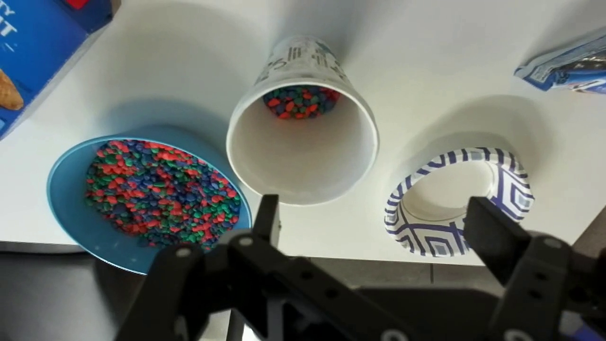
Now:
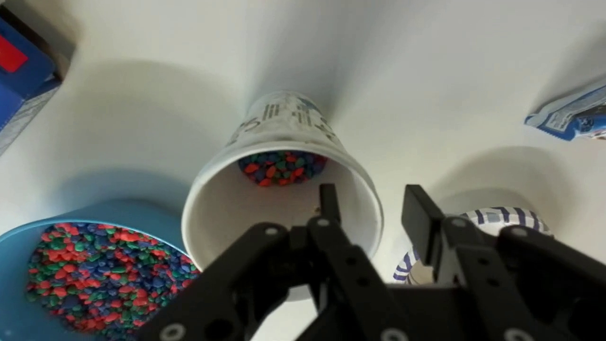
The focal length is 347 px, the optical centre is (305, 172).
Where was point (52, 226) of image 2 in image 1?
[106, 144]
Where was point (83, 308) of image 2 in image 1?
[129, 215]
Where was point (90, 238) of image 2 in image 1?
[137, 156]
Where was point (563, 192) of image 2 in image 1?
[542, 139]
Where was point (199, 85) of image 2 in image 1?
[230, 26]
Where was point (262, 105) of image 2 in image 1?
[285, 47]
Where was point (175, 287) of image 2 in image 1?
[205, 201]
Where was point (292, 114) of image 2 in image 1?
[312, 56]
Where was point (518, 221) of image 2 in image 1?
[497, 160]
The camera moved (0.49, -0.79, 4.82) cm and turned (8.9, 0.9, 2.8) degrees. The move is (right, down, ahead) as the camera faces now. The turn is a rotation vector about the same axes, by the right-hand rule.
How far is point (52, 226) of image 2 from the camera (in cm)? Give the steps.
Same point in image 1: (106, 144)
Lens distortion: small
Corrected for the turn = (106, 144) rotated by (-8.9, -0.9, -2.8) degrees = (99, 208)
Parallax in x = 99 − 52 = 47 px
Pixels from centre = 99 − 305 = -206 px
Depth = (focal length × move right − pixels from centre × move ahead) ÷ parallax = (347 × 0.49 − (-206) × 4.82) ÷ 47 = (170.03 − (-992.92)) ÷ 47 = 1162.95 ÷ 47 = 24.7 cm
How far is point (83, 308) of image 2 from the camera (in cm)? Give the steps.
Same point in image 1: (129, 215)
Lens distortion: small
Corrected for the turn = (129, 215) rotated by (-8.9, -0.9, -2.8) degrees = (120, 281)
Parallax in x = 120 − 83 = 37 px
Pixels from centre = 120 − 305 = -185 px
Depth = (focal length × move right − pixels from centre × move ahead) ÷ parallax = (347 × 0.49 − (-185) × 4.82) ÷ 37 = (170.03 − (-891.7)) ÷ 37 = 1061.73 ÷ 37 = 28.7 cm
